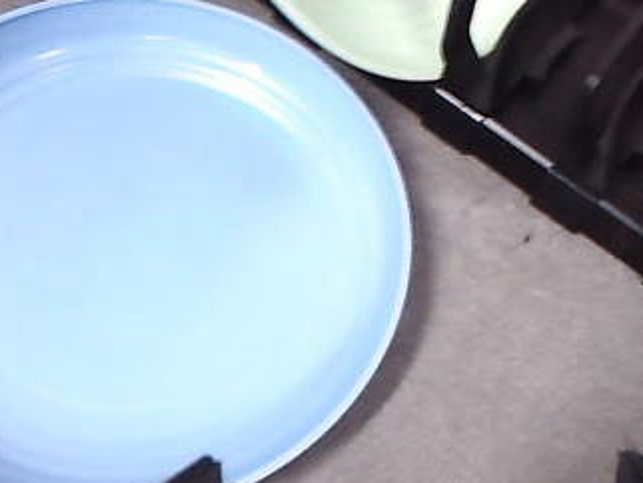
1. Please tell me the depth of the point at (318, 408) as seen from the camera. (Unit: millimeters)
307 mm from the camera.
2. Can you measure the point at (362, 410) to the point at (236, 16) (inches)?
It comes to 6.3 in.
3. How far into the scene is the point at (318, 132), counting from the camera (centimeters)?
It's roughly 35.9 cm from the lens.
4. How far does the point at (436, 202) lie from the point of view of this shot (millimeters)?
The camera is 363 mm from the point at (436, 202).
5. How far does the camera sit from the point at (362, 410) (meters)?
I'd say 0.326 m.
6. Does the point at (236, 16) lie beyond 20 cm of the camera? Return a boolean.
true
